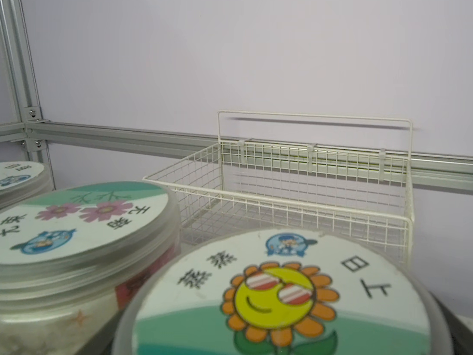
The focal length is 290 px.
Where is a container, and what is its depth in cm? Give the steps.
Position in the image: (279, 316)
Edges: (121, 318), (443, 318)
Span in pixels = 443 - 121 = 322 px
True span ~ 7.9 cm
Distance = focal length * true span / span in pixels = 290 * 7.9 / 322 = 7.1 cm
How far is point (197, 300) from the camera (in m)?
0.077
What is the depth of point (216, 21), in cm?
41.4
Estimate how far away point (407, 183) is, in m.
0.305
